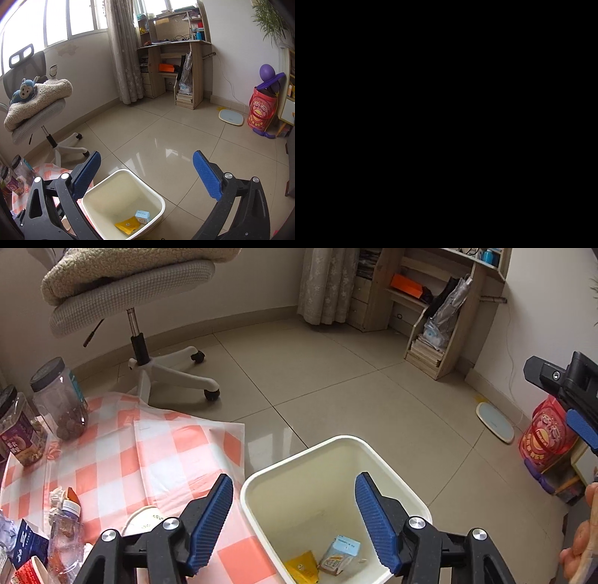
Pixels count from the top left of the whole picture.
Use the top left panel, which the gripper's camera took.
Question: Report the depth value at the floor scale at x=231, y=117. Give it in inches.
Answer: Roughly 34.9 in

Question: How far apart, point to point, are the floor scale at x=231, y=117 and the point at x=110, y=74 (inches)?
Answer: Roughly 59.3 in

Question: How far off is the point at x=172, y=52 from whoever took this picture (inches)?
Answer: Roughly 49.9 in

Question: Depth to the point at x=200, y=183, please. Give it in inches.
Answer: Roughly 20.1 in

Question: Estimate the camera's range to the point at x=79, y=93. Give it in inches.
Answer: Roughly 45.7 in

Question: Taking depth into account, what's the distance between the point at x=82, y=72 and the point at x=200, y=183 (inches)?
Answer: Roughly 60.1 in

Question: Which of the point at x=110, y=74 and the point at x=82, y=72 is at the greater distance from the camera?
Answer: The point at x=110, y=74

